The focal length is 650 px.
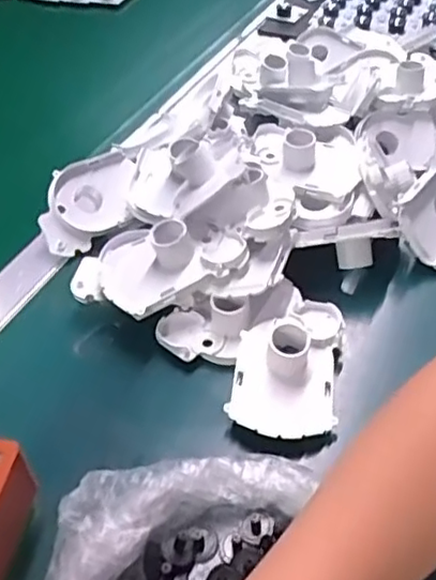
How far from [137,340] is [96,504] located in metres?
0.14

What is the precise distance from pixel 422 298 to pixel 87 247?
27.5cm

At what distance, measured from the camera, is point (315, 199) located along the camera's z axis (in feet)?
1.69

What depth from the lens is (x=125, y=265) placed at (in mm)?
478

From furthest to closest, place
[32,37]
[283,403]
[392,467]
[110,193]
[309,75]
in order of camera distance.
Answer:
[32,37]
[309,75]
[110,193]
[283,403]
[392,467]

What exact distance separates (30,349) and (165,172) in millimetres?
187

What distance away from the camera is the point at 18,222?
1086 millimetres

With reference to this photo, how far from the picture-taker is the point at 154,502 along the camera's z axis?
37.2 cm

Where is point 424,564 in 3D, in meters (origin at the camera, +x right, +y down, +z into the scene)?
(0.094, 0.124, 0.299)

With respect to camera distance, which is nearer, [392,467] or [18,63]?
[392,467]

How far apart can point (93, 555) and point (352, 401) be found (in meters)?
0.19

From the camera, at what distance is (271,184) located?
0.51m

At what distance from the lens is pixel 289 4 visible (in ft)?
2.68

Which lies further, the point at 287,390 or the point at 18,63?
the point at 18,63

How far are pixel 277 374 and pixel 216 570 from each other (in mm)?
124

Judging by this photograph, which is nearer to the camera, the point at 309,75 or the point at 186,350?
the point at 186,350

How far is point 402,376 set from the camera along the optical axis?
47.4 centimetres

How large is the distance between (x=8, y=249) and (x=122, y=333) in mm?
683

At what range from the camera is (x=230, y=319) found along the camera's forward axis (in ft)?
1.52

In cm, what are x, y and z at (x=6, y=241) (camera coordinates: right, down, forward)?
(-34.3, -8.1, 109.2)

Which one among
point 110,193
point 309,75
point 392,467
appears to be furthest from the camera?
point 309,75

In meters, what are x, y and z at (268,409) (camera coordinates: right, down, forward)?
(0.032, 0.075, 0.417)

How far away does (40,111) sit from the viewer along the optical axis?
3.276 ft
